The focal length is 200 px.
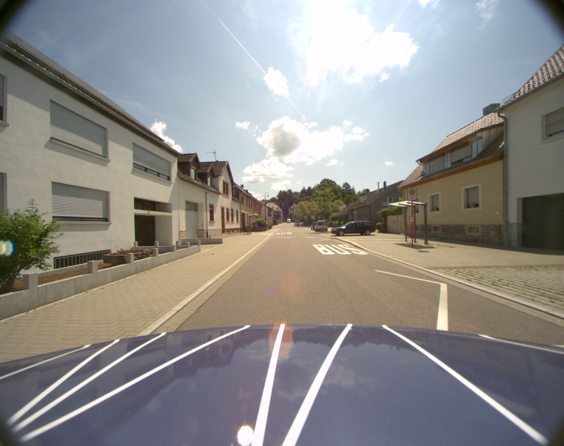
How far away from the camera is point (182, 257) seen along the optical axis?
8.47m

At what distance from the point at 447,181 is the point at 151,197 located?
65.5 ft

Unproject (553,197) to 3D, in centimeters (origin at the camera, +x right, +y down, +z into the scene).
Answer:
(1224, -123, 897)

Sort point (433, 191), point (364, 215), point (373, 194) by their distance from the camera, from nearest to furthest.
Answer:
point (433, 191)
point (373, 194)
point (364, 215)

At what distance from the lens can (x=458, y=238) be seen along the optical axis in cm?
1257

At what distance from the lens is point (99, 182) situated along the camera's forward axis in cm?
862

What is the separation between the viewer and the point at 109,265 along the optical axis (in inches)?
258

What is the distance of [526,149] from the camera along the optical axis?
9.68 meters

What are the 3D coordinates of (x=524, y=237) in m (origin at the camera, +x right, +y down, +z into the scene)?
(12.30, 0.62, 10.11)

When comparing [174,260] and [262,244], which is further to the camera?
[262,244]

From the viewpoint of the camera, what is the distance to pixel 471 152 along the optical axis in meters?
12.8

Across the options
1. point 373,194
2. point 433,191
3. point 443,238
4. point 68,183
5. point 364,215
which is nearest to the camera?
point 68,183

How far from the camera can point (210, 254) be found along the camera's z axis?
10340 millimetres

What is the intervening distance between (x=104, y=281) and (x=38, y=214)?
4.33m

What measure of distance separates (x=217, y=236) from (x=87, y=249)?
13585 millimetres

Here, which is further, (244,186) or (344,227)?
(244,186)

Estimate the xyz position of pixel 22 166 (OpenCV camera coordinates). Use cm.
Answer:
(-811, -181, 617)

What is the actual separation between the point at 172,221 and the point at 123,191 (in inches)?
164

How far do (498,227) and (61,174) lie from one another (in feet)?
67.2

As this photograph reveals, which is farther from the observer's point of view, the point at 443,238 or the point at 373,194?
the point at 373,194

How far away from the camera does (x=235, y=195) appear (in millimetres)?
29460

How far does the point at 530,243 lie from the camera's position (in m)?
9.73

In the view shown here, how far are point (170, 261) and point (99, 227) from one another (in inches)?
152
